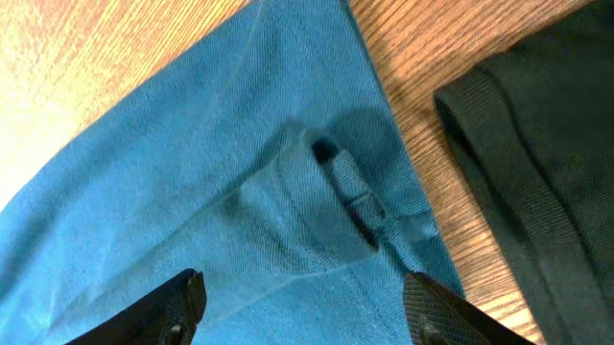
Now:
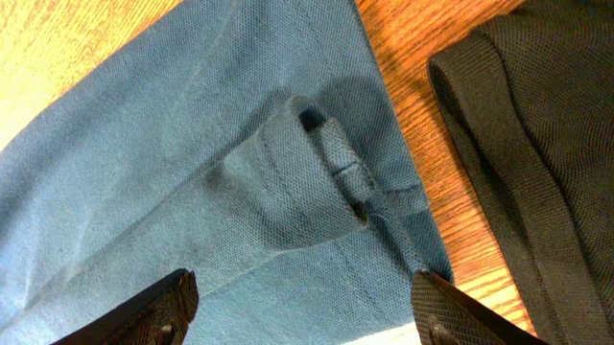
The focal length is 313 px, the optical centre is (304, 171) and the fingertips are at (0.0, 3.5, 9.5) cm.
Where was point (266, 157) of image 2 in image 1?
[281, 187]
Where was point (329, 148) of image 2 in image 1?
[341, 179]
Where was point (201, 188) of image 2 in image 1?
[220, 214]
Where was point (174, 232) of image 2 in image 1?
[193, 256]
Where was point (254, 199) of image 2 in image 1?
[270, 227]
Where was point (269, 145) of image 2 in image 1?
[283, 176]
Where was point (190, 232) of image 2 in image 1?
[209, 257]
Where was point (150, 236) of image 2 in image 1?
[170, 259]
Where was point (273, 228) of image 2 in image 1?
[289, 254]
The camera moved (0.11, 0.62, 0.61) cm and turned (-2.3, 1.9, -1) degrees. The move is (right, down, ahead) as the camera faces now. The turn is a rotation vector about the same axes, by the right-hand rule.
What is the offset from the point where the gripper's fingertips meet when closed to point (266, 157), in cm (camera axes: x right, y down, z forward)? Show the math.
In image 1: (281, 187)
Lens distortion: small
Corrected for the turn = (281, 187) rotated by (2.3, -1.9, 1) degrees = (270, 174)
Parallax in y = 174 - 157 = 17 px
Pixels from centre = 174 - 171 = 3 px
Depth = (focal length * move down - pixels from centre * move ahead) / parallax = (313 * 0.62 - 3 * 0.61) / 17 = (194.06 - 1.83) / 17 = 192.23 / 17 = 11.3 cm
Right of the camera = (x - centre x) * depth / focal length = (266 - 304) * 11.3 / 313 = -1.4 cm
Down from the camera = (y - centre y) * depth / focal length = (157 - 171) * 11.3 / 313 = -0.5 cm
From the fingertips = (right, down, depth) - fingertips = (-1.4, -0.5, 11.3) - (0.0, 3.5, 9.5) = (-1.4, -4.0, 1.8) cm
Between the fingers? no
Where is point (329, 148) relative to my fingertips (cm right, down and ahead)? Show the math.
In image 1: (341, 179)
Lens distortion: small
Corrected for the turn = (341, 179) rotated by (2.3, -1.9, 1) degrees = (330, 167)
Parallax in y = 167 - 148 = 19 px
Pixels from centre = 167 - 171 = -4 px
Depth = (focal length * move down - pixels from centre * move ahead) / parallax = (313 * 0.62 - (-4) * 0.61) / 19 = (194.06 - (-2.44)) / 19 = 196.5 / 19 = 10.3 cm
Right of the camera = (x - centre x) * depth / focal length = (329 - 304) * 10.3 / 313 = 0.8 cm
Down from the camera = (y - centre y) * depth / focal length = (148 - 171) * 10.3 / 313 = -0.8 cm
From the fingertips = (right, down, depth) - fingertips = (0.8, -0.8, 10.3) - (0.0, 3.5, 9.5) = (0.8, -4.3, 0.8) cm
Between the fingers? no
